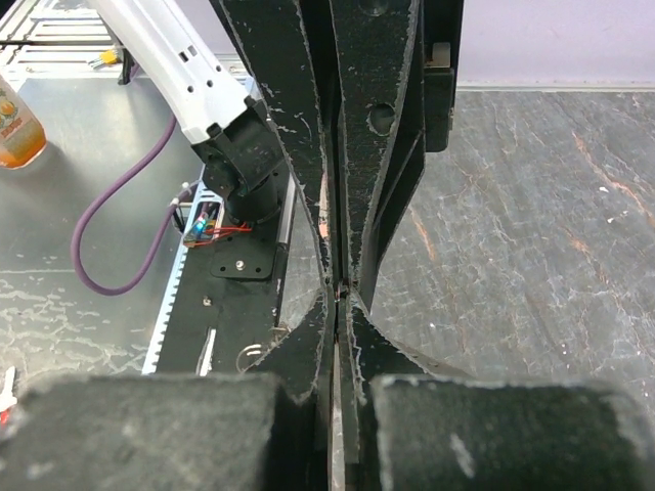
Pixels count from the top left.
What's the depth of the spot at pixel (631, 385) in this frame? (in inches) Roughly is fine. Answer in JSON. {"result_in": 16}
distance camera the spot at pixel (393, 37)
(in inches) Roughly is fine. Answer in JSON. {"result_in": 4}
Need to know the nearer one: the spot at pixel (67, 195) or the spot at pixel (501, 73). Answer in JSON. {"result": "spot at pixel (67, 195)"}
Please tell me the depth of the spot at pixel (308, 214) as seen from the camera. (in inches) Roughly is fine. Answer in JSON. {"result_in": 6}
